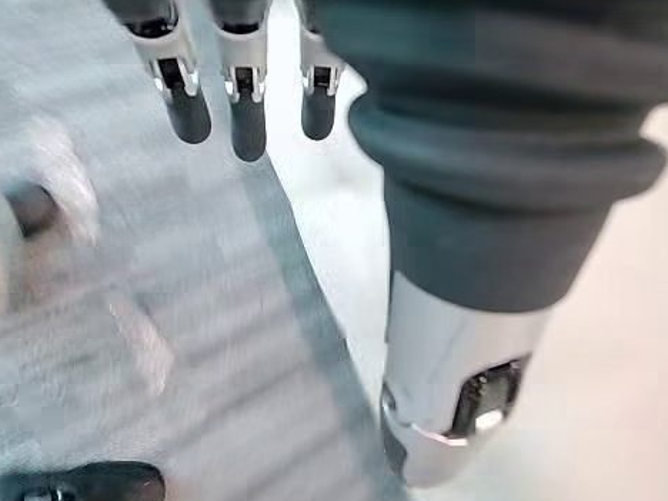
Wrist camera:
Please estimate how far pixel (x=303, y=490) lies from pixel (x=219, y=221).
1: 72.2 cm
2: 39.6 cm
2
I need to know which is nearer the camera, pixel (x=129, y=26) or pixel (x=219, y=221).
1: pixel (x=129, y=26)
2: pixel (x=219, y=221)
1
Estimate how far from the lens pixel (x=110, y=112) is.
1: 54.2 cm
2: 80.5 cm
3: 36.5 cm
1
How far from the camera would you say pixel (x=401, y=309) is?
1: 7.7 cm
2: 4.8 cm
1
Estimate depth: pixel (x=303, y=490).
1: 36.7 cm
2: 21.7 cm
3: 12.9 cm
4: 62.0 cm
4
